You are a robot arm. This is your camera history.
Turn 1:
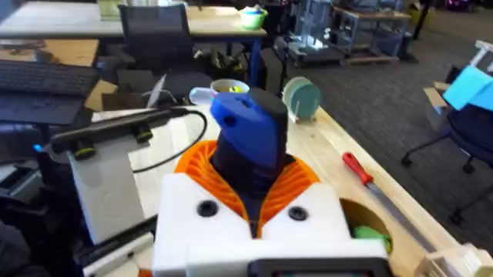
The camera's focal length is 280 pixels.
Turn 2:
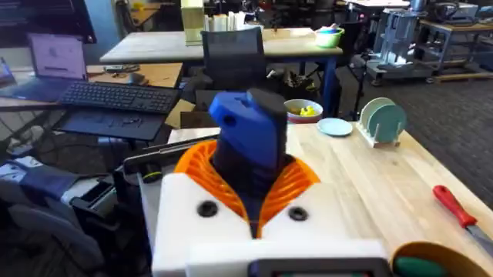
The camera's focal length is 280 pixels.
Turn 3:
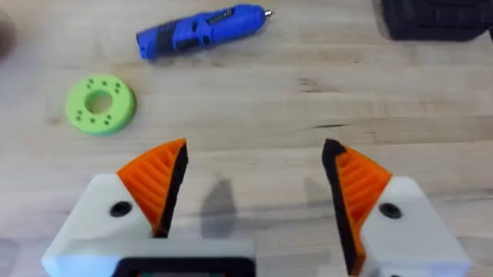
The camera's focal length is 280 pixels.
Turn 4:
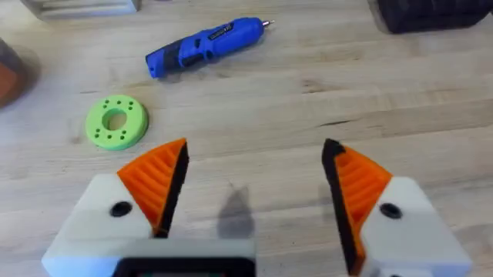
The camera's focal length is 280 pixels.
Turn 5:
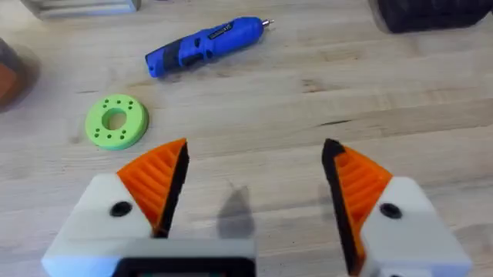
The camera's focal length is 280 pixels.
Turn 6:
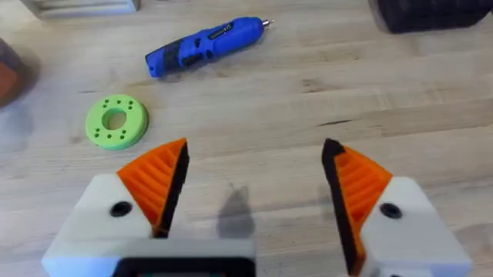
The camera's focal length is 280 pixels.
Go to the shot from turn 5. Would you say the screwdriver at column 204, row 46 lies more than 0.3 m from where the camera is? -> yes
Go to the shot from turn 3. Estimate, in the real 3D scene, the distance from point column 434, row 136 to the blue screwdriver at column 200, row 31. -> approximately 0.41 m
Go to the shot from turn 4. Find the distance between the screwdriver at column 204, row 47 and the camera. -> approximately 0.45 m
